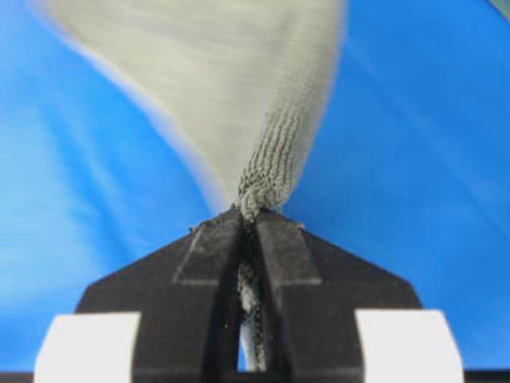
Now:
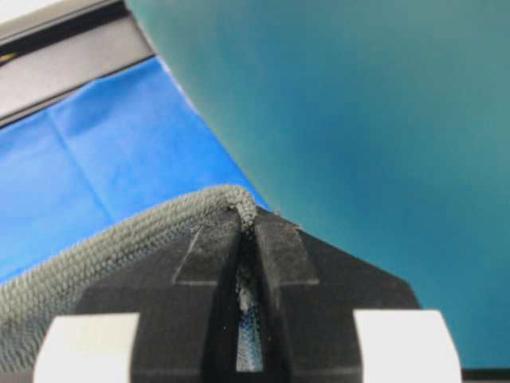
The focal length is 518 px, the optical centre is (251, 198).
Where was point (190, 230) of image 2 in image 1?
moved
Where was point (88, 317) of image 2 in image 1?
on the gripper
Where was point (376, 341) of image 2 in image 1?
on the gripper
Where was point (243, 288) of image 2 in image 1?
moved
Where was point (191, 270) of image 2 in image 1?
on the gripper
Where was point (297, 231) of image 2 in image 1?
on the gripper
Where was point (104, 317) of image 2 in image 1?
on the gripper
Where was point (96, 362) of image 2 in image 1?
on the gripper
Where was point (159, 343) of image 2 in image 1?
on the gripper
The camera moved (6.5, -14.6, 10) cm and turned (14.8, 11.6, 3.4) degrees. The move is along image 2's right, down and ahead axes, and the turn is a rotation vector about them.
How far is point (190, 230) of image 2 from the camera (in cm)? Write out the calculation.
Same point in image 1: it moved, so can't triangulate
Estimated depth ≈ 13.9 cm
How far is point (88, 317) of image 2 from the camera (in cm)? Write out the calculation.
Same point in image 1: it moves with the camera, so can't triangulate
Estimated depth ≈ 7.8 cm
